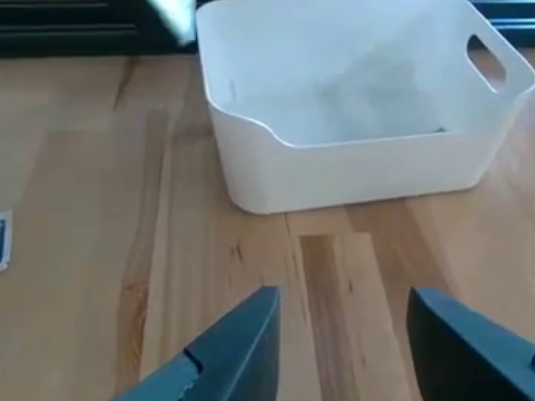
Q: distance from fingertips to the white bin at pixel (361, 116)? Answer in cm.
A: 30
